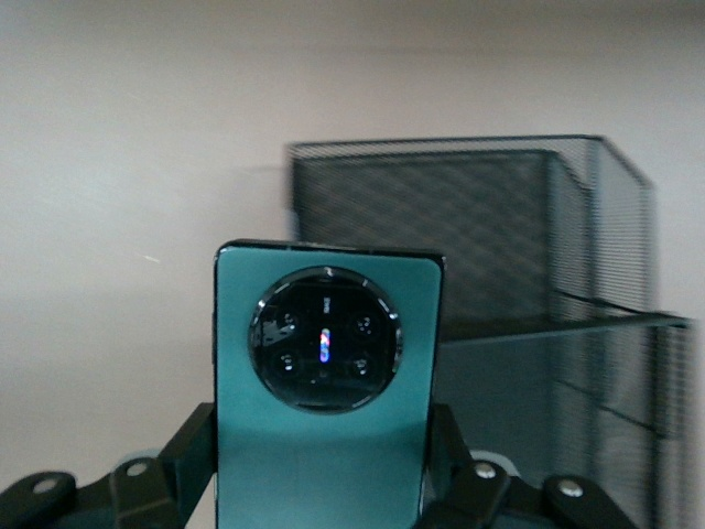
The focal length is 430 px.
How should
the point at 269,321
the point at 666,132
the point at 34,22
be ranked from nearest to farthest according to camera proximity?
1. the point at 269,321
2. the point at 34,22
3. the point at 666,132

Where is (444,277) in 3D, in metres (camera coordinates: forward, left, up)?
(0.127, -0.027, -0.003)

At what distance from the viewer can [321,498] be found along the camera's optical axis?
0.448 feet

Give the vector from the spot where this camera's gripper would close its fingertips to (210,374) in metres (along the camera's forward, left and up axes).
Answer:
(0.218, 0.119, -0.037)

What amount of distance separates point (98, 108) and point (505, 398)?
1.472 ft

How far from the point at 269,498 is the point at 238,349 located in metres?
0.05

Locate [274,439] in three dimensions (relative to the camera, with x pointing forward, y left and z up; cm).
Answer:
(13.4, 2.5, -5.4)

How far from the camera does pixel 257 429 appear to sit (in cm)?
13.4

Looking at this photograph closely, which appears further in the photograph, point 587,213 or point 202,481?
point 587,213

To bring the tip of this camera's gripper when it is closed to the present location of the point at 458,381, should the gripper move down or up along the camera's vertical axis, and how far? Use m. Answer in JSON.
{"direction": "down", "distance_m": 0.050}

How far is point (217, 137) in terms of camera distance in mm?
367

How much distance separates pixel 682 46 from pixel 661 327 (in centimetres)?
30.7

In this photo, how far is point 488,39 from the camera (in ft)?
1.27

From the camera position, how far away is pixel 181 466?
0.12 metres

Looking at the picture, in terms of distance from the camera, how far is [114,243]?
1.194 ft

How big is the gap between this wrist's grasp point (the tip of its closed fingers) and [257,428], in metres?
0.04

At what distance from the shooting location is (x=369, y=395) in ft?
0.42

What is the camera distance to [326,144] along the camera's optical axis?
31.4 centimetres

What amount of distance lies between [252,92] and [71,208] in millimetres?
184

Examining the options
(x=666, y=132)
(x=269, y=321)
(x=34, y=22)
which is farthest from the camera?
(x=666, y=132)

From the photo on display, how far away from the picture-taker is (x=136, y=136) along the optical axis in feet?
1.18

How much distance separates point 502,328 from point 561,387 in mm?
202

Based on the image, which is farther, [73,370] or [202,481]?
[73,370]

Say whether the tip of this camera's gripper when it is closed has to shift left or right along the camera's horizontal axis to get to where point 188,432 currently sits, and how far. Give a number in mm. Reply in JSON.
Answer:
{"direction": "left", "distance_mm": 41}

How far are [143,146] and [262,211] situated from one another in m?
0.11

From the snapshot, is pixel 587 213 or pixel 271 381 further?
pixel 587 213

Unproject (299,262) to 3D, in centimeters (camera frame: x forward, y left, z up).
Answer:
(12.5, 1.6, 0.1)
